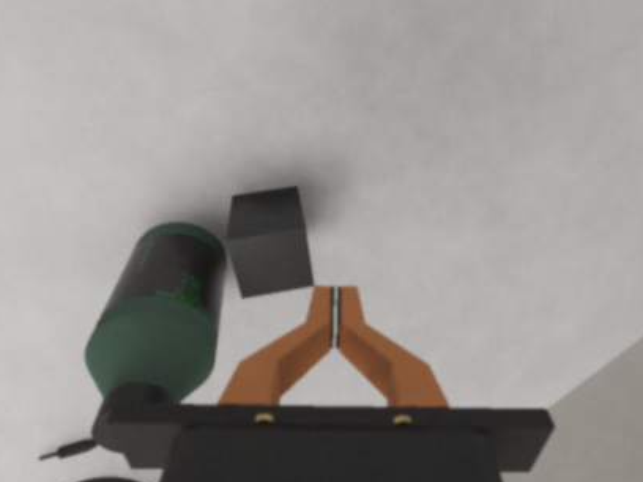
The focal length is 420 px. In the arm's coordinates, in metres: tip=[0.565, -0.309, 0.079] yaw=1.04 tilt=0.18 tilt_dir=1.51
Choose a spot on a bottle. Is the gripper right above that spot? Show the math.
Bottle: pixel (158, 323)
Spot straight below the gripper: (303, 172)
Error right in the image ~ -0.076 m
Error up in the image ~ -0.036 m
Image right, in the arm's axes = (cos(yaw), sin(yaw)) = (cos(1.04), sin(1.04)) = (0.506, 0.862)
Image up, in the arm's axes = (-sin(yaw), cos(yaw)) = (-0.862, 0.506)
Move = error right * image right + error up * image up = -0.076 * (0.506, 0.862) + (-0.036) * (-0.862, 0.506) = (-0.007, -0.084) m
Target = tip + move = (0.565, -0.309) + (-0.007, -0.084) = (0.558, -0.393) m
Length of the move = sqrt((-0.007)**2 + (-0.084)**2) = 0.084 m
Lined up (within 0.02 m)? 0.084 >= 0.02, so no
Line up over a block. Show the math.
Block: pixel (268, 243)
Spot straight below the gripper: (303, 172)
Error right in the image ~ -0.024 m
Error up in the image ~ -0.018 m
Image right, in the arm's axes = (cos(yaw), sin(yaw)) = (cos(1.04), sin(1.04)) = (0.506, 0.862)
Image up, in the arm's axes = (-sin(yaw), cos(yaw)) = (-0.862, 0.506)
Move = error right * image right + error up * image up = -0.024 * (0.506, 0.862) + (-0.018) * (-0.862, 0.506) = (0.003, -0.030) m
Target = tip + move = (0.565, -0.309) + (0.003, -0.030) = (0.568, -0.339) m
Length of the move = sqrt(0.003**2 + (-0.030)**2) = 0.030 m
Lined up before moving (within 0.02 m)? 0.030 >= 0.02, so no
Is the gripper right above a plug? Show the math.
Plug: pixel (71, 449)
Spot straight below the gripper: (303, 172)
Error right in the image ~ -0.196 m
Error up in the image ~ -0.233 m
Image right, in the arm's axes = (cos(yaw), sin(yaw)) = (cos(1.04), sin(1.04)) = (0.506, 0.862)
Image up, in the arm's axes = (-sin(yaw), cos(yaw)) = (-0.862, 0.506)
Move = error right * image right + error up * image up = -0.196 * (0.506, 0.862) + (-0.233) * (-0.862, 0.506) = (0.102, -0.287) m
Target = tip + move = (0.565, -0.309) + (0.102, -0.287) = (0.667, -0.596) m
Length of the move = sqrt(0.102**2 + (-0.287)**2) = 0.305 m
Lined up (within 0.02 m)? 0.305 >= 0.02, so no
